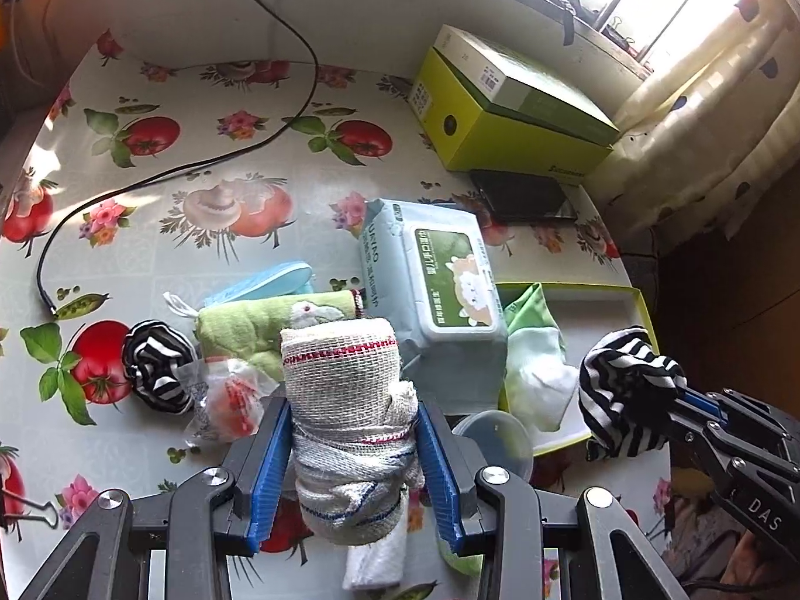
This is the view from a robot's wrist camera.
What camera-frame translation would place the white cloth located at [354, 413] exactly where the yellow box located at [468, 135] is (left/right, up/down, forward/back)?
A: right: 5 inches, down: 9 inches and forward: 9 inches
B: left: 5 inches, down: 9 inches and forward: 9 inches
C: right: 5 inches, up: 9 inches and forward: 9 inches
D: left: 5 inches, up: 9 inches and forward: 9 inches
C: right: 5 inches, up: 9 inches and forward: 9 inches
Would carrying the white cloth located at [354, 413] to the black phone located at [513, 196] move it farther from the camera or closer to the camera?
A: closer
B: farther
B: farther
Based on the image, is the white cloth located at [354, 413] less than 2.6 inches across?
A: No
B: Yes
B: Yes
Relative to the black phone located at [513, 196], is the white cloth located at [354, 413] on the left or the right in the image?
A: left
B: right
A: left
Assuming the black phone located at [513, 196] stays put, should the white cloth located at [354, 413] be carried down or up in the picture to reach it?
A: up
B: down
A: up
